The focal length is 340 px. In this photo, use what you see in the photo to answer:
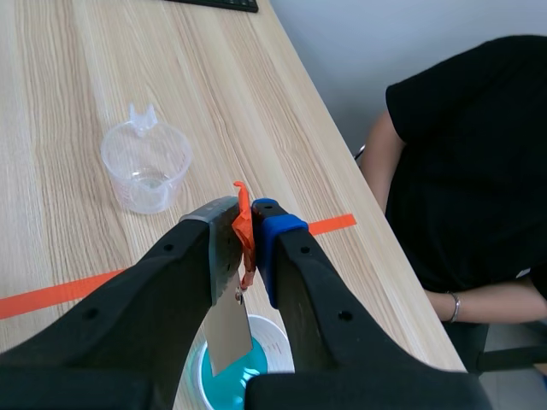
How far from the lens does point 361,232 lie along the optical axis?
53.4 cm

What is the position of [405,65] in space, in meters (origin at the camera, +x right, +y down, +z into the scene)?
(0.327, -0.356, 0.855)

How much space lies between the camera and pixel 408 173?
0.718 meters

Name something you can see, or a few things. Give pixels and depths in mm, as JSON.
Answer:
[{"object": "small orange clip", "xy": [244, 220], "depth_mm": 115}]

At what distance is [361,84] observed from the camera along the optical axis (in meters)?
0.925

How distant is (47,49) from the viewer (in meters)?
0.480

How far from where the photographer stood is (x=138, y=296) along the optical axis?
6.9 centimetres

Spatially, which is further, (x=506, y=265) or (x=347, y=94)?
(x=347, y=94)

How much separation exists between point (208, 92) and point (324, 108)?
22.4cm

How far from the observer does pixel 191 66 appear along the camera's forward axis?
56.8 centimetres

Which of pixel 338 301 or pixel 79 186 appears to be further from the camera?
pixel 79 186

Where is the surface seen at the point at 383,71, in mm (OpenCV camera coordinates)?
(277, -350, 880)

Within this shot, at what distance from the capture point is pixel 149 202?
0.377 meters

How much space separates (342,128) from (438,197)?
1.533ft

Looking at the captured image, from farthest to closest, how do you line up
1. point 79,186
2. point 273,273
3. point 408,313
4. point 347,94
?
point 347,94 > point 408,313 > point 79,186 > point 273,273

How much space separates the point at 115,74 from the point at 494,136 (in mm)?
648

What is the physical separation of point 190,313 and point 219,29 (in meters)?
0.660

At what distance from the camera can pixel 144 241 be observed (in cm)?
40.5
